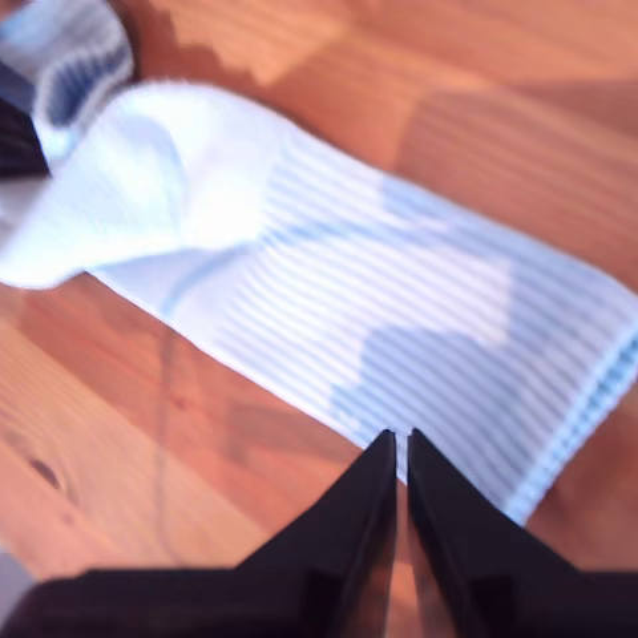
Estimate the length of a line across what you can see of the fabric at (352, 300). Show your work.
Physical size ≈ 15.1 cm
Edge pixels: (67, 159), (598, 422)
Size in the image = √((598 − 67)² + (422 − 159)²) = 593 px
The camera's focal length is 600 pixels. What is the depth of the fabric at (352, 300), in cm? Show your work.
Distance = focal length × physical size ÷ size in the image = 600 × 15.1 ÷ 593 = 15.3 cm
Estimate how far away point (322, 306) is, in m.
0.155
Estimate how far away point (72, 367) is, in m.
0.209
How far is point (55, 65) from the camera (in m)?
0.168
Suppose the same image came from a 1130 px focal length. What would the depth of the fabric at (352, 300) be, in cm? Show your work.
Distance = focal length × physical size ÷ size in the image = 1130 × 15.1 ÷ 593 = 28.8 cm
